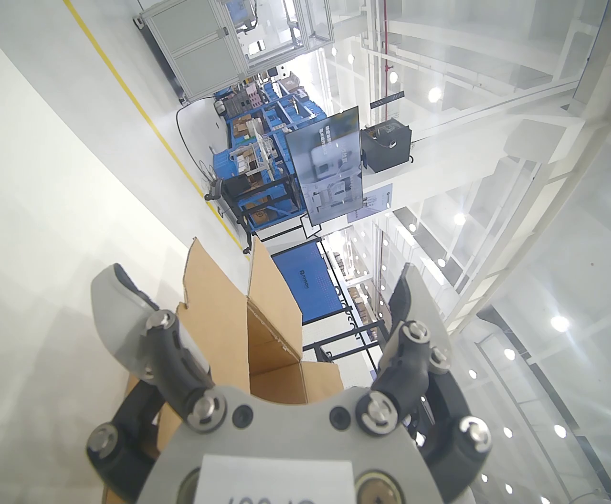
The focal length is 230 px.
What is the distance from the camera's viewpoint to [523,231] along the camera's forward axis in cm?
397.0

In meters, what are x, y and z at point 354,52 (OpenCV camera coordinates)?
(1.361, -4.409, 4.713)

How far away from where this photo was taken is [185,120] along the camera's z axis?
2.70 metres

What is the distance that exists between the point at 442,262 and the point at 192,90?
18.893ft

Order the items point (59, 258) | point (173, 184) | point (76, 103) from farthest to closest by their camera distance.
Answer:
point (173, 184)
point (76, 103)
point (59, 258)

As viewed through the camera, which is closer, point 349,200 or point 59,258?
point 59,258

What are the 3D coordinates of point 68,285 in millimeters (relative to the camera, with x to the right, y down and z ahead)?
(-233, 31, 226)

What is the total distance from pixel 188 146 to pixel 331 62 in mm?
4580

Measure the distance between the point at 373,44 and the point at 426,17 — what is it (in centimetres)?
109.6

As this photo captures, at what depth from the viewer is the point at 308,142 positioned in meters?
2.80

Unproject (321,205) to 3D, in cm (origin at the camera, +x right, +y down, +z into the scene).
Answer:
(43.1, -73.3, 334.2)

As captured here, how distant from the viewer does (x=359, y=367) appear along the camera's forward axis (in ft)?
9.64

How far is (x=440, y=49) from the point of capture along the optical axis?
3.69 metres

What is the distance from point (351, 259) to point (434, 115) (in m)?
3.28

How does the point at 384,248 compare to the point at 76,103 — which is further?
the point at 384,248

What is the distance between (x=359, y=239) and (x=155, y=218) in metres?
5.52

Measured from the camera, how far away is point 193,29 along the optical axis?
2287 millimetres

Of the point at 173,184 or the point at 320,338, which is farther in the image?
the point at 320,338

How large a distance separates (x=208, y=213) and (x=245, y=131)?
100.08 inches

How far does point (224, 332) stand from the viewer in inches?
8.00

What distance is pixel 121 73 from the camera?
64.53 inches

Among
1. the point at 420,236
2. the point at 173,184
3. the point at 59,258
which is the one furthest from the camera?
the point at 420,236

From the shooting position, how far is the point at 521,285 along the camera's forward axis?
13.936 ft
